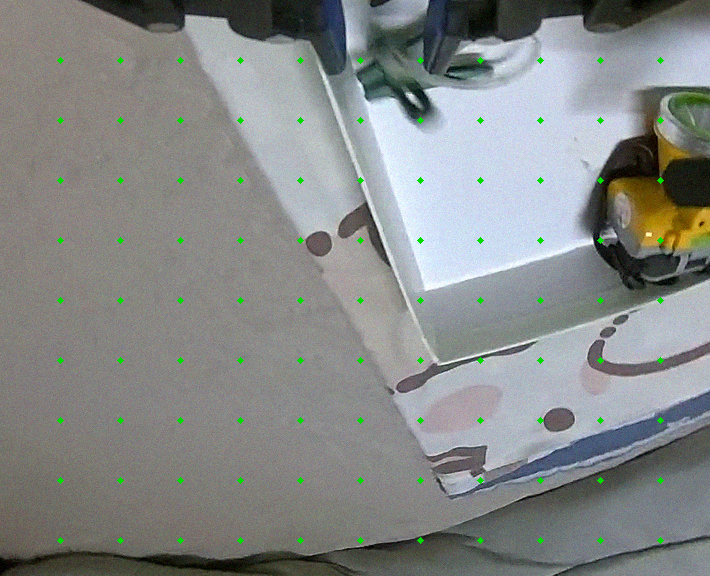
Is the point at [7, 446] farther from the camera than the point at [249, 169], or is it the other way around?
The point at [7, 446]
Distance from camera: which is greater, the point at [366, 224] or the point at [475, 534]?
The point at [475, 534]
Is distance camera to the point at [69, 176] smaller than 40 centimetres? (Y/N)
Y
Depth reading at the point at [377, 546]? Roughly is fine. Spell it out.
Sixty-two centimetres
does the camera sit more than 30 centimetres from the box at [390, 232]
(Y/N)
N
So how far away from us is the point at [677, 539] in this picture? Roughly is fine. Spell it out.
Forty-nine centimetres
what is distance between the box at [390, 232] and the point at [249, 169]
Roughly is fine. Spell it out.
Eight centimetres
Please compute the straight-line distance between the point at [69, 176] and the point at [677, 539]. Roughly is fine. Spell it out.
Sixty-eight centimetres
